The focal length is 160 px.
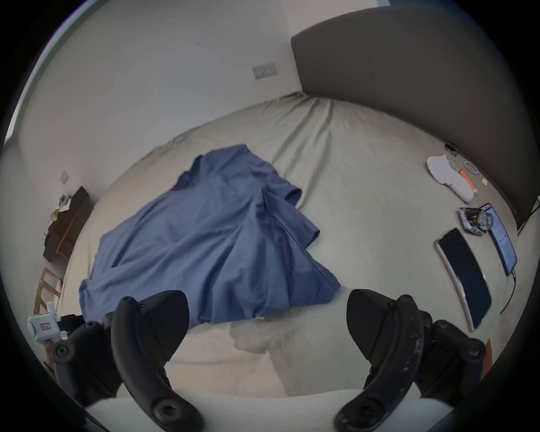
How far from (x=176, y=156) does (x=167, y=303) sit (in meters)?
0.773

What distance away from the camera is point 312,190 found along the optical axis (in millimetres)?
270

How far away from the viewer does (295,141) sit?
407 mm

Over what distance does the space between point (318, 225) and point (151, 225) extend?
37.5 centimetres

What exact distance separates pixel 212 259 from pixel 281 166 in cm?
23.7

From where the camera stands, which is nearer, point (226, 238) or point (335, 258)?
point (335, 258)

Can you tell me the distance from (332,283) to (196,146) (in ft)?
2.421

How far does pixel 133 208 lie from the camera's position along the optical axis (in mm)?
429

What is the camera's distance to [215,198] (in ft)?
1.002

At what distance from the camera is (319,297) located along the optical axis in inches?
5.94

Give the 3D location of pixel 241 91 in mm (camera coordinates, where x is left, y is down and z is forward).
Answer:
(208, -913, 926)

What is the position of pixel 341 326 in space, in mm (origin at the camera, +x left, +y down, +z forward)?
(-73, 114, 129)

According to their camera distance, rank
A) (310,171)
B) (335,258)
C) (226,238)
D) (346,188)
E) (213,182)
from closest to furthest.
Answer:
(335,258), (226,238), (346,188), (310,171), (213,182)

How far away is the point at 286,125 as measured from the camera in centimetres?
51.9

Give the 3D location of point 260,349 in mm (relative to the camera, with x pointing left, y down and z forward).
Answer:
(11, 142, 132)

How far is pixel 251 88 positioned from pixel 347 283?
1295 mm

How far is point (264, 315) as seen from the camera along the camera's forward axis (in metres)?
0.147

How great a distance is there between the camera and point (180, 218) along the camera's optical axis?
0.301 meters

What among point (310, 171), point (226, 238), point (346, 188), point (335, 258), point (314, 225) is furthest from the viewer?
point (310, 171)

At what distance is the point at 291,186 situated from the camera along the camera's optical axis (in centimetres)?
26.6

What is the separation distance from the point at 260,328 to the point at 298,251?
9.9 centimetres

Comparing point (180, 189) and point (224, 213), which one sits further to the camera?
point (180, 189)

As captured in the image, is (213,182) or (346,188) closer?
(346,188)
